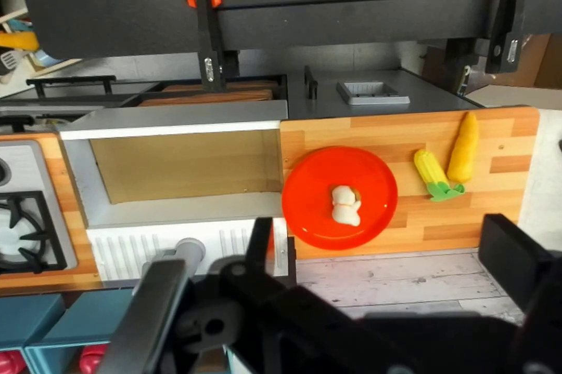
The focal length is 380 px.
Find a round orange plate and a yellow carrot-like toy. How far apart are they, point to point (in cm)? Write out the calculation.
Round orange plate: pixel (307, 228), depth: about 64.0 cm
Yellow carrot-like toy: pixel (465, 147), depth: about 56.6 cm
Gap across the image: about 26.9 cm
Depth gap = 64.0 - 56.6 = 7.4 cm
Distance = sqrt(gap across the image^2 + depth gap^2) = sqrt(26.9^2 + 7.4^2) = 27.9 cm
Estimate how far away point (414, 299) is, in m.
0.558
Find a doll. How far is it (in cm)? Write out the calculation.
Position in the image: (345, 205)
Edges: (346, 185), (346, 224)
Size in pixels = 224 - 185 = 39 px
Physical size: about 5.9 cm
Depth = focal length * physical size / size in pixels = 380 * 5.9 / 39 = 57.5 cm
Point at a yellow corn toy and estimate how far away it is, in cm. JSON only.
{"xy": [430, 168], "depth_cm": 57.4}
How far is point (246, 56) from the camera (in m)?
1.091
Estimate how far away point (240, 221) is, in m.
0.654
